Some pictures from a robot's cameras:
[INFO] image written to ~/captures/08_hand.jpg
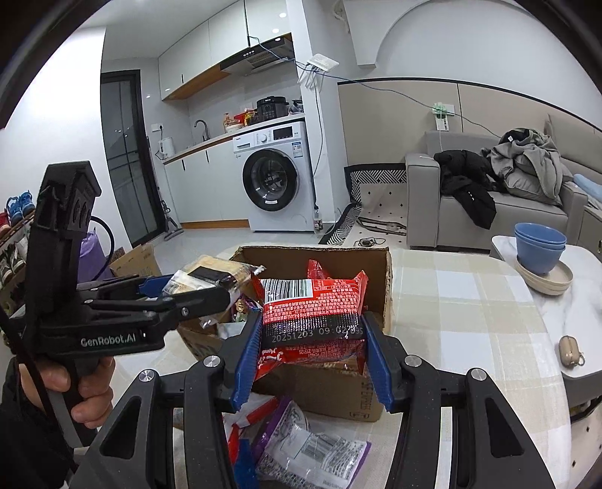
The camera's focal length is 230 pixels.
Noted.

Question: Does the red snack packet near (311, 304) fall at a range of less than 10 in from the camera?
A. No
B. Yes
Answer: B.

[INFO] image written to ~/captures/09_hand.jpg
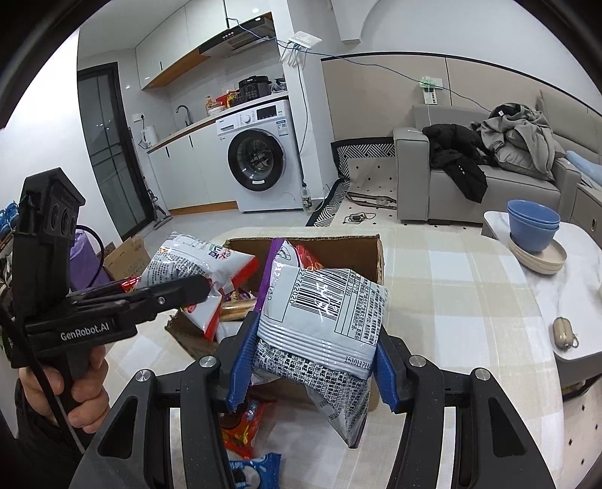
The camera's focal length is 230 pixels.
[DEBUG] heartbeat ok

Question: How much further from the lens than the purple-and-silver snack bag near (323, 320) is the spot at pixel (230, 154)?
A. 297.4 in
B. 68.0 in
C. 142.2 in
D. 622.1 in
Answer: B.

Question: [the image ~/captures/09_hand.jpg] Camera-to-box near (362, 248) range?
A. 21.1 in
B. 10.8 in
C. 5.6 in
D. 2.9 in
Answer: B.

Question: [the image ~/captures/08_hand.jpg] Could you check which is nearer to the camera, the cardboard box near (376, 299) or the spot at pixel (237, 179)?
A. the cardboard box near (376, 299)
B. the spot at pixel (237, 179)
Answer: A.

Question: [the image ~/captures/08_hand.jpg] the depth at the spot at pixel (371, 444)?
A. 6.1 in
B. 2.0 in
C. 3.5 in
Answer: A.

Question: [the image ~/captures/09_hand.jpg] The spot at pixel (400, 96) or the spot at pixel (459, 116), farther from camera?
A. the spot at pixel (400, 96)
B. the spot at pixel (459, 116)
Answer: A.

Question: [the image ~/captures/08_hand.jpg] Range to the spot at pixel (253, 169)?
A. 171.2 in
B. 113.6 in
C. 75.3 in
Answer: C.

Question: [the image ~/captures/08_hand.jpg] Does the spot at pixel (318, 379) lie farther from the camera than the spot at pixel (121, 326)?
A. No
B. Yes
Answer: B.

